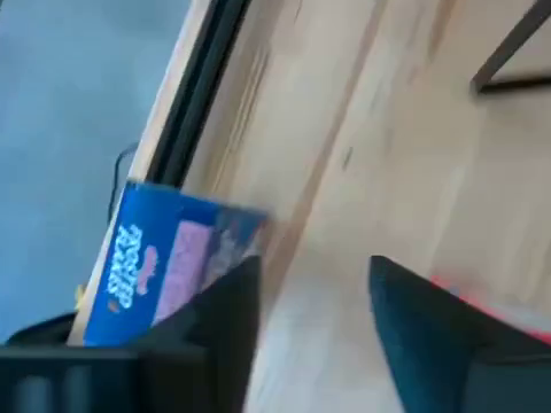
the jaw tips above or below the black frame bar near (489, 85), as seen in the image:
below
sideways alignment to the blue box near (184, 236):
0.050 metres to the left
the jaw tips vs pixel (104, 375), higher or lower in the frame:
higher
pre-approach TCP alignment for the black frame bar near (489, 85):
0.123 metres to the right; 0.049 metres up
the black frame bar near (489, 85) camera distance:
0.243 metres
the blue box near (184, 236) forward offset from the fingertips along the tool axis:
0.034 metres
